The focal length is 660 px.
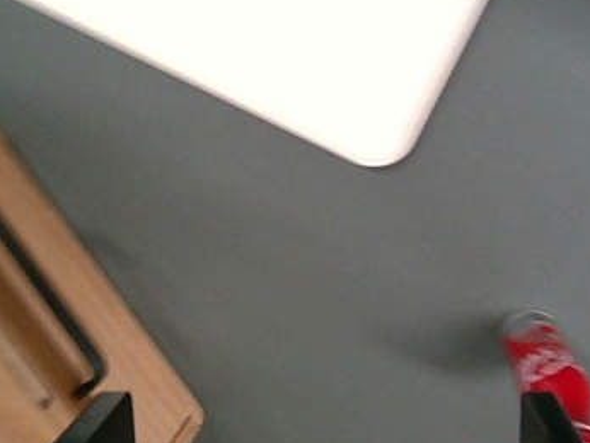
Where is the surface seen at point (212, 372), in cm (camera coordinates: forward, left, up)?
(63.2, 7.5, -14.0)

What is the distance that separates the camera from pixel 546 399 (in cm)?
12.8

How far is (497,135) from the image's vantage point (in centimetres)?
54.1

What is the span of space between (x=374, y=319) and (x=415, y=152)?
0.513 ft

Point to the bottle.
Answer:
(553, 380)

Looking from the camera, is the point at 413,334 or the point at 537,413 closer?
the point at 537,413

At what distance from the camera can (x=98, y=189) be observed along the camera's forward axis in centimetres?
60.5

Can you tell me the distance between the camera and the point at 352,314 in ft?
1.962

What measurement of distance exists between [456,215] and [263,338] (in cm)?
20.9

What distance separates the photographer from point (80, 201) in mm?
610

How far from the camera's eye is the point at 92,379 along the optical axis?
49.7 centimetres

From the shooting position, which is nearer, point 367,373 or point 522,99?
point 522,99

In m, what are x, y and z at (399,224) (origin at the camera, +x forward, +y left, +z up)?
(0.572, -0.092, -0.002)

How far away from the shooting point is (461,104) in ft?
1.769

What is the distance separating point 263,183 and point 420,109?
15.0 centimetres

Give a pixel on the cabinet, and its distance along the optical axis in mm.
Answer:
(12, 418), 440 mm

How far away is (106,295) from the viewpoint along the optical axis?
60.9 cm

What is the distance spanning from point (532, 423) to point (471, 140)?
0.443m

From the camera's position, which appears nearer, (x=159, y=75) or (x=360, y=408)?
(x=159, y=75)
